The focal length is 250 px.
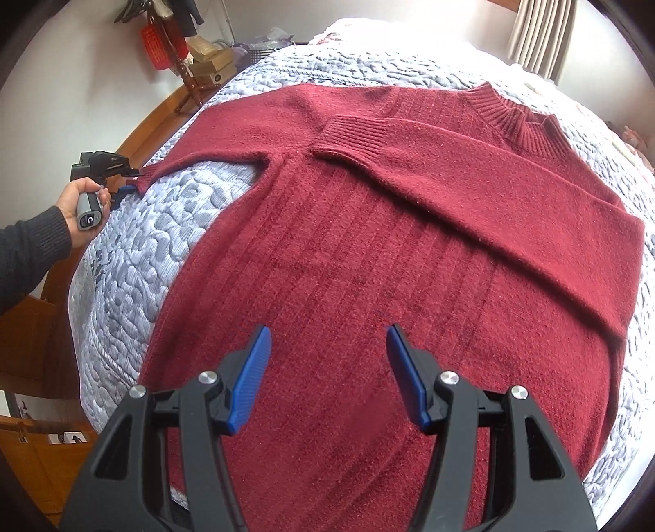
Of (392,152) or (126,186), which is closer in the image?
(392,152)

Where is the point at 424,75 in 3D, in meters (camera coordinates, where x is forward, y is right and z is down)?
(0.273, 0.141, -0.286)

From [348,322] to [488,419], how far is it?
127 millimetres

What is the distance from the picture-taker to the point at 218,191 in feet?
0.755

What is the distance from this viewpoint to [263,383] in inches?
6.72

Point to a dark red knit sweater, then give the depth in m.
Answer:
(368, 266), 0.196 m

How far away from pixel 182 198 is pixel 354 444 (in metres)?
0.275

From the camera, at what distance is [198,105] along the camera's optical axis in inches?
56.84

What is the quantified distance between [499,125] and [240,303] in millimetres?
353

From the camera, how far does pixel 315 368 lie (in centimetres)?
17.0

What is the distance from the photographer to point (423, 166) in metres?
0.227

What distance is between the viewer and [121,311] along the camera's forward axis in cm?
19.6

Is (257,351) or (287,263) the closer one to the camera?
(257,351)

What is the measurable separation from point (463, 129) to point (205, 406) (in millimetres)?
337

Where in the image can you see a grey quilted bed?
(164, 229)

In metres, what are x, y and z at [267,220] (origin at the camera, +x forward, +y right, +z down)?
(0.210, -0.054, -0.042)

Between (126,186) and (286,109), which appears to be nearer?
(286,109)

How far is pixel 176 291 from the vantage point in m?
0.185

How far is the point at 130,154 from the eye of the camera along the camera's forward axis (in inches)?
56.31
